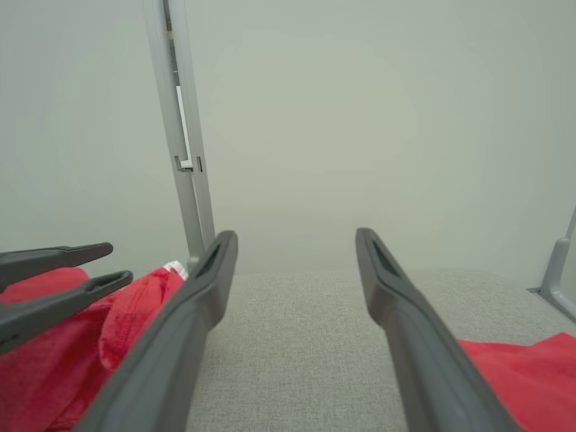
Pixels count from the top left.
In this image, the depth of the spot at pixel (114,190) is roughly 71.7 centimeters.
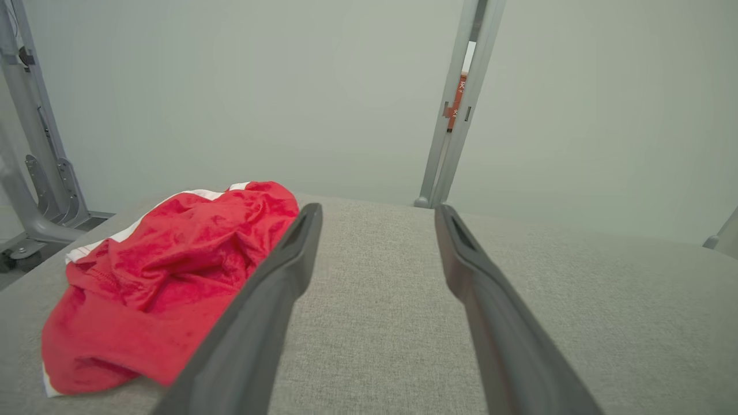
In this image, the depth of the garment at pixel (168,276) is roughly 24.0 centimeters.
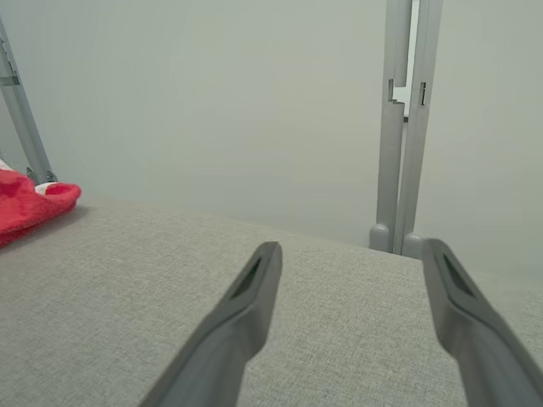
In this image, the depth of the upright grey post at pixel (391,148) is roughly 60.3 centimeters.
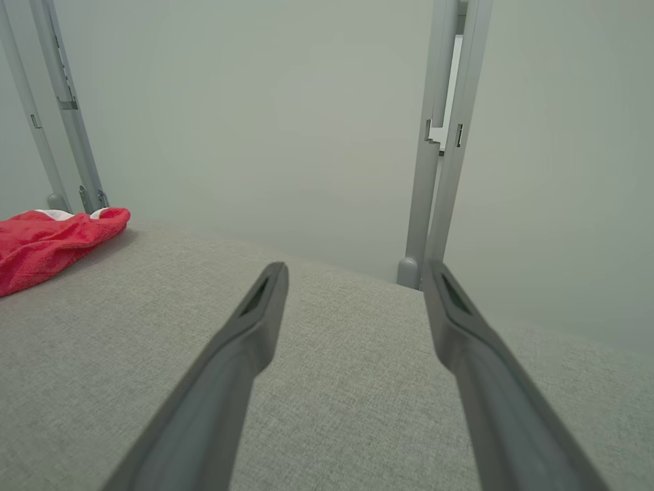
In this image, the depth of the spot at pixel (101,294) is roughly 33.3 centimeters.
